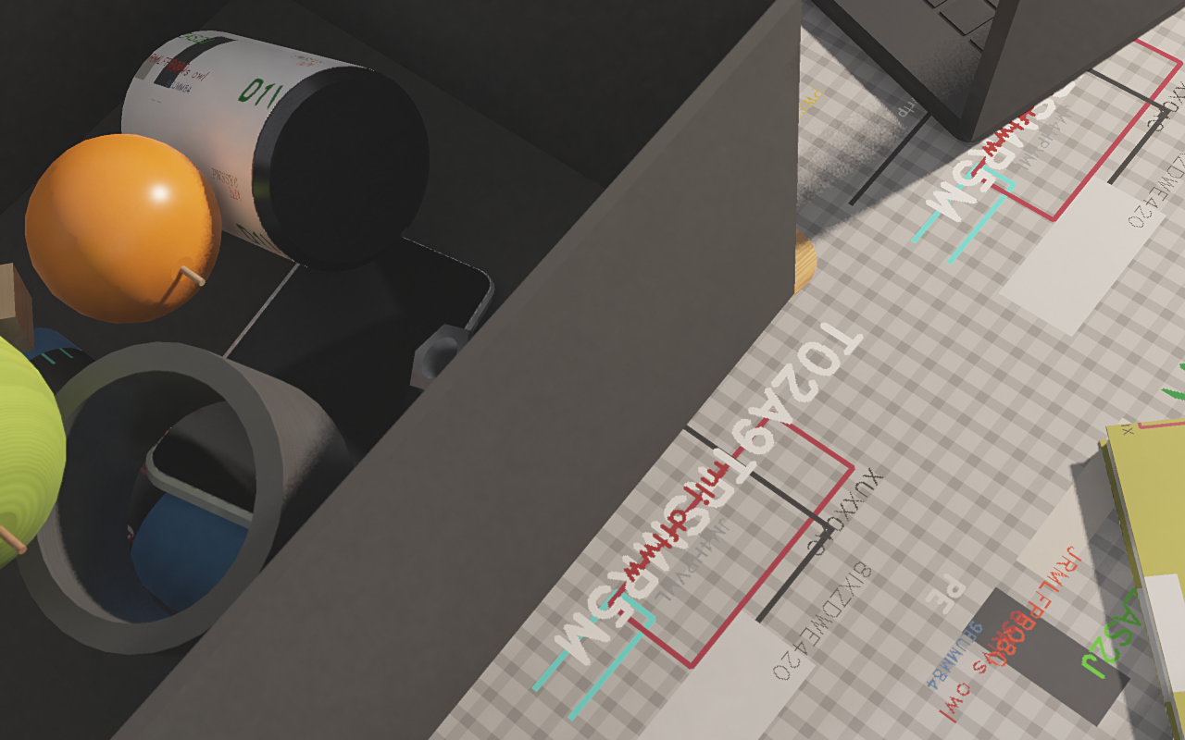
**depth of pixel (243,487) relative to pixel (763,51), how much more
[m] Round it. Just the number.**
0.07

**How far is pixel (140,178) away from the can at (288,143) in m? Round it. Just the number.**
0.05

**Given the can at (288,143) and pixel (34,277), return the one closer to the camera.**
can at (288,143)

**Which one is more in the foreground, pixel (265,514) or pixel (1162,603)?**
pixel (265,514)

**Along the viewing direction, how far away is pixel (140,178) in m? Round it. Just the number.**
0.50

